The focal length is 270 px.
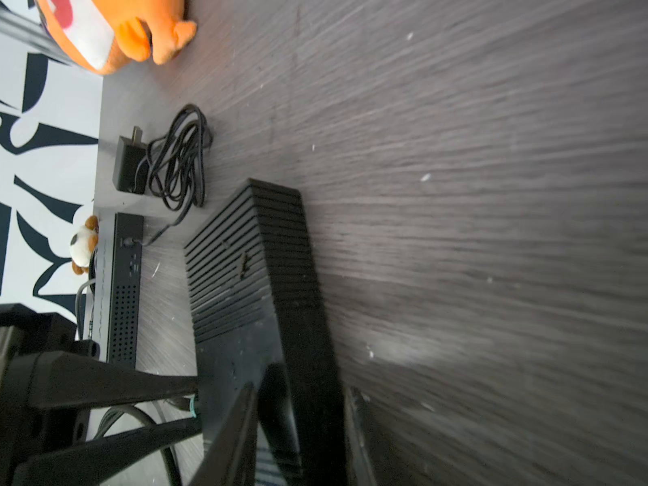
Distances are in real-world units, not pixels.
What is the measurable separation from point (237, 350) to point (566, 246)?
0.104m

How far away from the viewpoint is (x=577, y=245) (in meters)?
0.064

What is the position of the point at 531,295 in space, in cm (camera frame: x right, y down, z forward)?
(5.0, 1.2, 6.9)

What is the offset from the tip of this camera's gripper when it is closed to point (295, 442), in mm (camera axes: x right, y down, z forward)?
(-2, 5, -12)

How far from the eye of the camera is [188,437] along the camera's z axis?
129 millimetres

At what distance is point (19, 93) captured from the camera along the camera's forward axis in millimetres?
501

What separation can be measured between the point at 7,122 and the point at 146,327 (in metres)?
0.577

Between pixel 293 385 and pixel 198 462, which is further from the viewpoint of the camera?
pixel 198 462

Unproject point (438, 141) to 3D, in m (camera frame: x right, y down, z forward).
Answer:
(0.035, -0.029, 0.086)

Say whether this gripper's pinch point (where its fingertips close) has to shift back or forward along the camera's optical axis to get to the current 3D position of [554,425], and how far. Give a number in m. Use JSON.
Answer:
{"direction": "back", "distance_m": 0.029}

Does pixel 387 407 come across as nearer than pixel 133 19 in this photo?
Yes

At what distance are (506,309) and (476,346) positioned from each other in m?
0.012

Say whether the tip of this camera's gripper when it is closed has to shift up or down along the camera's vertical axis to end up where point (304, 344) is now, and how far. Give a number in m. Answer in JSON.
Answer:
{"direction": "up", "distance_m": 0.018}

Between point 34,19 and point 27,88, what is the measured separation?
11.8 cm

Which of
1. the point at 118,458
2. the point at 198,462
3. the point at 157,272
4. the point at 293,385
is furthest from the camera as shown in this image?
the point at 157,272

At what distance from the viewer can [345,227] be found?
0.350 ft

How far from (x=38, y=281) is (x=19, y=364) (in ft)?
2.106

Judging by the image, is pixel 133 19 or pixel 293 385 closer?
pixel 293 385

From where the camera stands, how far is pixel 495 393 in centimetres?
7.2

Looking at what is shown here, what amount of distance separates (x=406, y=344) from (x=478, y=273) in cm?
3.0

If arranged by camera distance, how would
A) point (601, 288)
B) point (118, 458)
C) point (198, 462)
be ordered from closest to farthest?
point (601, 288)
point (118, 458)
point (198, 462)

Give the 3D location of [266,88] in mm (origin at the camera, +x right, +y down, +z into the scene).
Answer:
(-33, -80, 149)

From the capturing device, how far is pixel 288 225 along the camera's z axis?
0.110 metres

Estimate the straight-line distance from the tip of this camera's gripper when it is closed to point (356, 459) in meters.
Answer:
0.027

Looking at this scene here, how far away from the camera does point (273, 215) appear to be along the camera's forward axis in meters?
0.107

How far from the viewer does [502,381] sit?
7.1 centimetres

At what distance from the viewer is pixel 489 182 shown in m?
0.076
